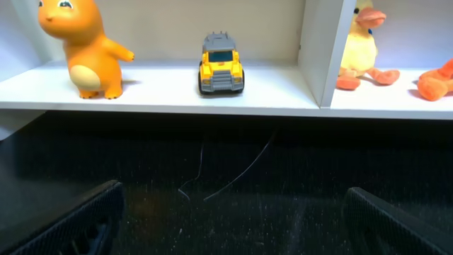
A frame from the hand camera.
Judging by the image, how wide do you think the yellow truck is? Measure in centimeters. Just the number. 5.5
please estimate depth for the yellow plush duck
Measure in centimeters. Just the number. 32.3
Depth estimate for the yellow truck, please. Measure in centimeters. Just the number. 30.0
